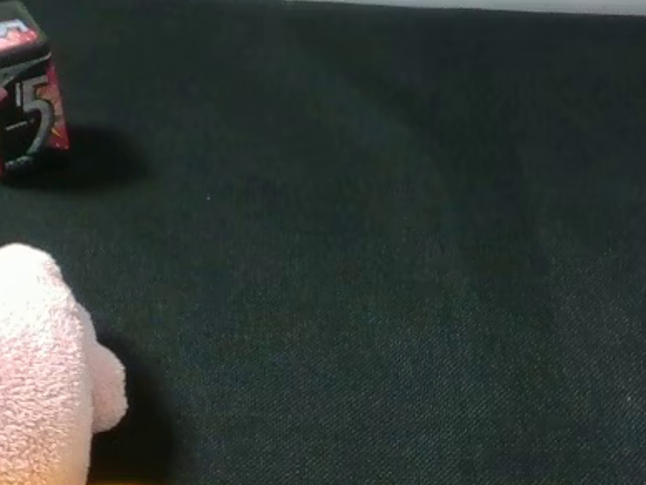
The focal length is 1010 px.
depth check: the spot at pixel 248,65 beyond the spot at pixel 301,266? (yes/no) yes
depth check: the spot at pixel 278,274 beyond the spot at pixel 384,135? (yes/no) no
Estimate how far from the lens the spot at pixel 37,138 is. (Unit: cm) 52.4
The spot at pixel 392,339 is how far from the camera? (Unit: cm) 47.2
The spot at pixel 22,188 — depth? (Unit: cm) 52.9
Now find how far the spot at pixel 301,266 is from the spot at pixel 392,339. (Unit: cm) 6.2
